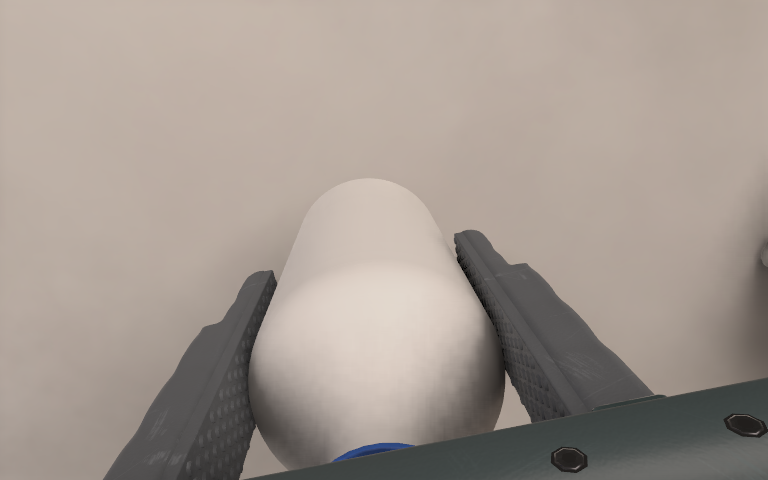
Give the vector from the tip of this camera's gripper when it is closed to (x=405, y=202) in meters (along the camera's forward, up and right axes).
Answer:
(0.014, 0.032, 0.016)

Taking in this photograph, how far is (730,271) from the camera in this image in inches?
15.46

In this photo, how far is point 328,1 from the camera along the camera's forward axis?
12.69 inches

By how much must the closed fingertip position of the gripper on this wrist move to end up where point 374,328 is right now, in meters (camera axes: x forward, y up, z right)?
(-0.085, -0.006, 0.004)

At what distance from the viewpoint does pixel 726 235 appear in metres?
0.384

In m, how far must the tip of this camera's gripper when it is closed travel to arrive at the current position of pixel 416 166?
0.166

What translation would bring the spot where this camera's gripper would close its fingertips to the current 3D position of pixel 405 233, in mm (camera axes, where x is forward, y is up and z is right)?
(-39, 18, 14)

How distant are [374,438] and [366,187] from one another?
0.486 ft

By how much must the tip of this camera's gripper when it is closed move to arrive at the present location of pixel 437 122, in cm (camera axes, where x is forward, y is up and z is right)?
(14.0, 9.7, 4.4)

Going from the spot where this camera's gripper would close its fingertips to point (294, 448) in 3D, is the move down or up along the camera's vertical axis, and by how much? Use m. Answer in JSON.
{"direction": "down", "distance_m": 0.036}

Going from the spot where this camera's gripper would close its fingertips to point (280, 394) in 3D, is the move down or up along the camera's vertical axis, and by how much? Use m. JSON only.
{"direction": "down", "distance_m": 0.023}

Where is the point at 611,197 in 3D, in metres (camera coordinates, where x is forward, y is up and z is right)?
(0.370, 0.031, 0.169)

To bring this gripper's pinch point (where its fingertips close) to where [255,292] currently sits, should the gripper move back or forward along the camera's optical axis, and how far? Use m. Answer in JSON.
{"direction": "back", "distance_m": 0.025}

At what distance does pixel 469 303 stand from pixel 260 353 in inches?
2.30

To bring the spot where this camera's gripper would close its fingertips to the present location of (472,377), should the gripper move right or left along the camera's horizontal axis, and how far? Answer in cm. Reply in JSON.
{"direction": "right", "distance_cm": 2.9}

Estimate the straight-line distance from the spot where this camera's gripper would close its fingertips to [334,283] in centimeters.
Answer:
7.6

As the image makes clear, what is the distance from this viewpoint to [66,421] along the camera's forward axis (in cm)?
40.2

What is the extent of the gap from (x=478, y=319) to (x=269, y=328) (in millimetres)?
57

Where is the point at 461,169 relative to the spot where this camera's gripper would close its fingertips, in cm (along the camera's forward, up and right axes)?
(15.1, 6.6, 6.2)

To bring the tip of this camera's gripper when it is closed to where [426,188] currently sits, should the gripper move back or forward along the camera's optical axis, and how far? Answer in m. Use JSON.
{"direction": "forward", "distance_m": 0.154}
